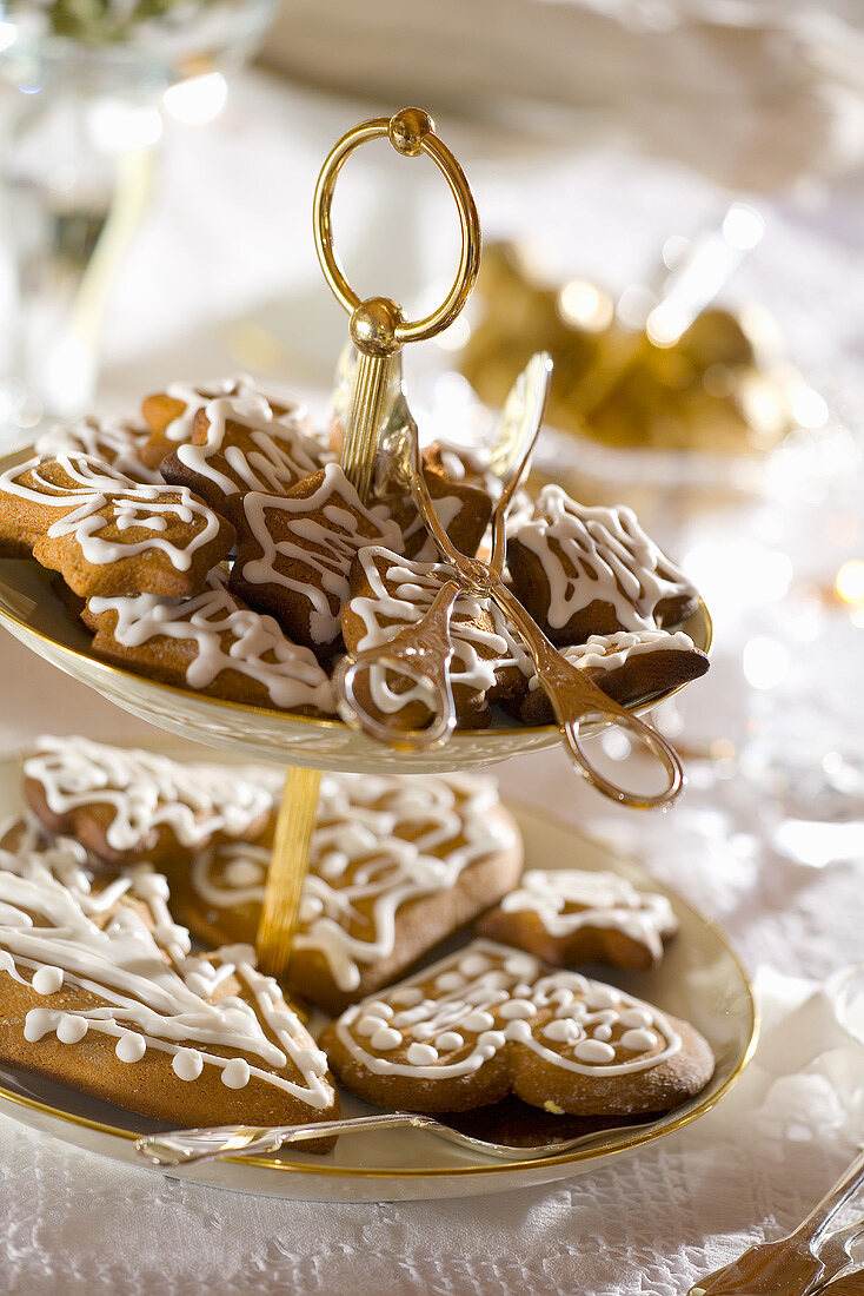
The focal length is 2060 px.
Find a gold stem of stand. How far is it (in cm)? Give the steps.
Location: (286, 870)
Opposite edges: (268, 973), (305, 772)
Apparent size = sqrt((305 - 268)^2 + (973 - 772)^2) = 204 px
True size ≈ 5.4 cm
Depth = focal length * true size / apparent size = 2060 * 5.4 / 204 = 54.5 cm
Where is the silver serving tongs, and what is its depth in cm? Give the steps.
Location: (486, 582)
Opposite edges: (400, 388), (615, 800)
Apparent size = sqrt((615 - 400)^2 + (800 - 388)^2) = 465 px
True size ≈ 10.3 cm
Depth = focal length * true size / apparent size = 2060 * 10.3 / 465 = 45.6 cm
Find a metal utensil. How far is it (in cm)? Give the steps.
Location: (360, 1124)
Opposite edges: (134, 1148), (656, 1116)
Apparent size = sqrt((656 - 134)^2 + (1148 - 1116)^2) = 523 px
True size ≈ 11.5 cm
Depth = focal length * true size / apparent size = 2060 * 11.5 / 523 = 45.3 cm
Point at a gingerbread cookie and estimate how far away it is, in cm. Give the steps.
Location: (516, 1042)
Opposite edges: (325, 1031), (710, 1053)
Apparent size = sqrt((710 - 325)^2 + (1053 - 1031)^2) = 386 px
True size ≈ 9.6 cm
Depth = focal length * true size / apparent size = 2060 * 9.6 / 386 = 51.2 cm
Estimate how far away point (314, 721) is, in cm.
44.6
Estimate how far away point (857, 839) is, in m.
0.711
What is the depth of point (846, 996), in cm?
59.9
